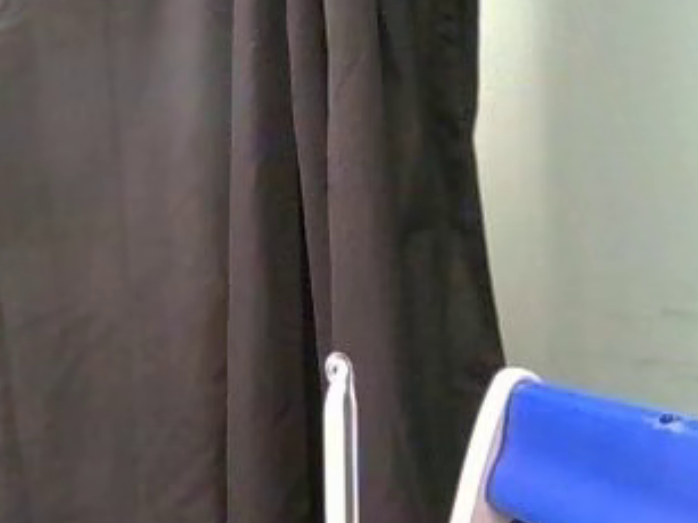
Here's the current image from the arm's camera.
Work out how far pixel (433, 108) is from the camera's viewpoint. A rough figure will do. around 100cm
Estimate depth: pixel (44, 380). A rough figure will do. around 118cm
Measure how far pixel (678, 430) and pixel (287, 30) are from each other. A rough figure will do. around 75cm
Does pixel (94, 53) sit beyond the 300cm mark from the camera? no
Estimate the distance from the camera to pixel (287, 30). A rough figure will do. around 101cm
Depth estimate for pixel (192, 433), please. A rough figure will do. around 111cm
What is the Euclidean distance between pixel (433, 108) and pixel (94, 53)? A rough figure will do. around 47cm
